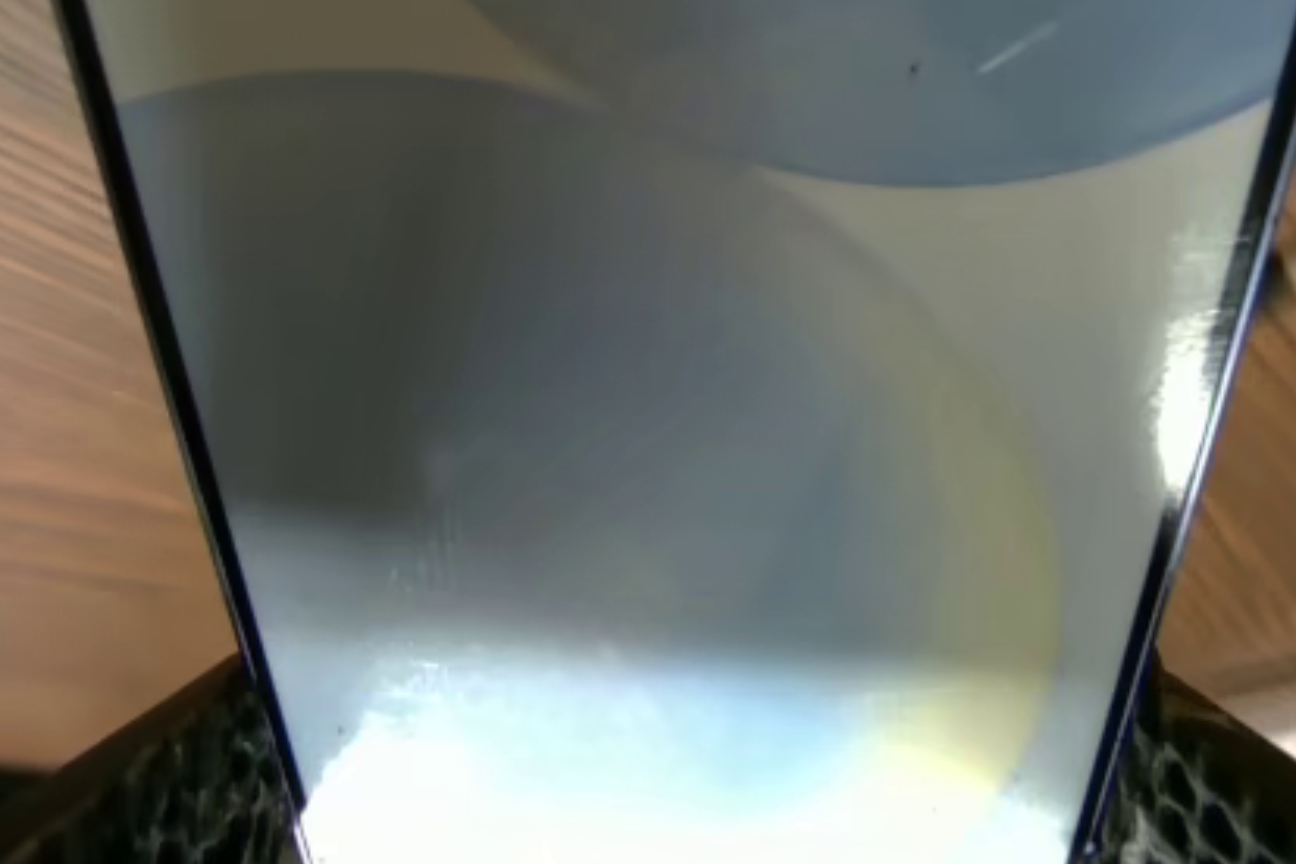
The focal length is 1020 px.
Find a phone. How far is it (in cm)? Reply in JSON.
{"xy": [696, 133], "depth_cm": 6.3}
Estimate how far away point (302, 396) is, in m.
0.073
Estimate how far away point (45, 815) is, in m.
0.064
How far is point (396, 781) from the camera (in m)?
0.090
